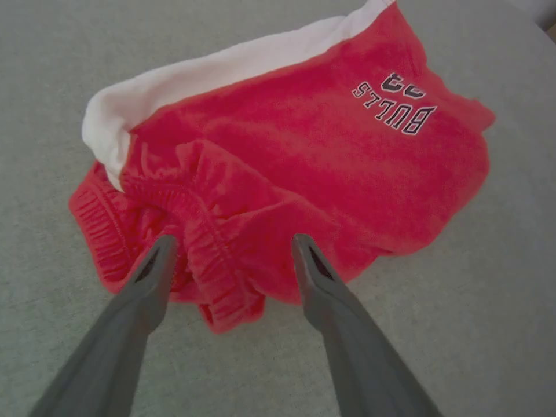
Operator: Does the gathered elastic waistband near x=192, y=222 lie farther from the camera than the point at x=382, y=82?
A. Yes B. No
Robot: B
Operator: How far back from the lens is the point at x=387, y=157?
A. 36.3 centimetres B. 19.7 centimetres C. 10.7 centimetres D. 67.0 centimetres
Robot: B
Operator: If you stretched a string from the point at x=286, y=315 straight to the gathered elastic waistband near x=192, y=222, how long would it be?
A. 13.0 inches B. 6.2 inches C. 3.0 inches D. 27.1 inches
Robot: C
